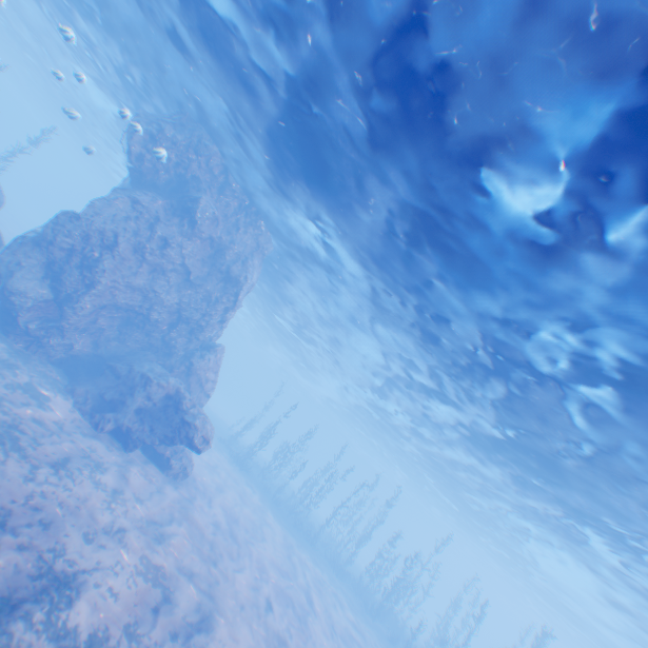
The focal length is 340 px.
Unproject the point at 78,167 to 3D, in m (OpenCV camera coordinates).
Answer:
(-55.77, -35.66, 77.76)

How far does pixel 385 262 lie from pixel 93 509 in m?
12.8

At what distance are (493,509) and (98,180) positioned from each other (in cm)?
8460

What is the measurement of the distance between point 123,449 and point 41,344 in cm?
572

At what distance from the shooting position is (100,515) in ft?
31.2

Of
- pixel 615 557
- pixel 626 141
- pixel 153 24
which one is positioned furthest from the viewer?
pixel 615 557

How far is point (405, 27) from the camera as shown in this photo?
7233 millimetres

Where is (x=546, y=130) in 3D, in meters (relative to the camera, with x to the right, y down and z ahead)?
(4.39, -3.82, 6.65)

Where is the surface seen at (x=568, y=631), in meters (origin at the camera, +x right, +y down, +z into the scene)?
(33.74, 42.45, 45.62)

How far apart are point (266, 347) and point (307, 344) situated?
29.4 meters

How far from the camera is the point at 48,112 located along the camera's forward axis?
51.5 m

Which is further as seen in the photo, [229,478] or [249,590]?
[229,478]

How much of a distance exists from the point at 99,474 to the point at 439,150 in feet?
46.5

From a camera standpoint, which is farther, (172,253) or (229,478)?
(229,478)

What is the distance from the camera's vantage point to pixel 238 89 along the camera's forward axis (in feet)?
42.8

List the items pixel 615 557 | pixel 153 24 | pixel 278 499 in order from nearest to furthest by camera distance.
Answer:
1. pixel 153 24
2. pixel 615 557
3. pixel 278 499

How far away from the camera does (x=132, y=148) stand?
16.4 metres

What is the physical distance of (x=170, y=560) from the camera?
34.3 feet

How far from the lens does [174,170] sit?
17.7 metres

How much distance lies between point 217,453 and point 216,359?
1135cm

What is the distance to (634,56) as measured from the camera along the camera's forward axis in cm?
514

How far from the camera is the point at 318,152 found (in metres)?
12.2

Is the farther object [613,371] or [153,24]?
[153,24]
